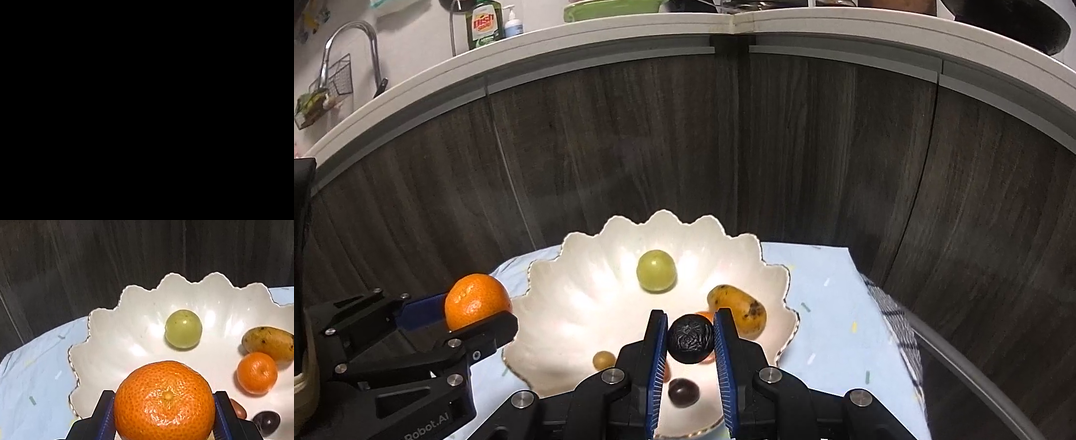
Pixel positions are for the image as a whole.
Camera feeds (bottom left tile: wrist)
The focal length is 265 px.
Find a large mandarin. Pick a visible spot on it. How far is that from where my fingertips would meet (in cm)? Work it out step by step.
Where the fingertips would meet: at (163, 399), depth ~ 13.1 cm
Large mandarin: at (164, 409), depth ~ 9.6 cm
Ahead = object depth - fingertip depth = 9.6 - 13.1 = -3.5 cm
Right of the fingertips ~ 0.0 cm
Down from the fingertips ~ -0.5 cm
Distance = sqrt(ahead**2 + right**2 + down**2) = sqrt((-3.5)**2 + 0.0**2 + (-0.5)**2) = 3.5 cm
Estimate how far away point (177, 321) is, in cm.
31.8
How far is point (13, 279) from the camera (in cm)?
34.9
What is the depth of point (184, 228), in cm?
60.0
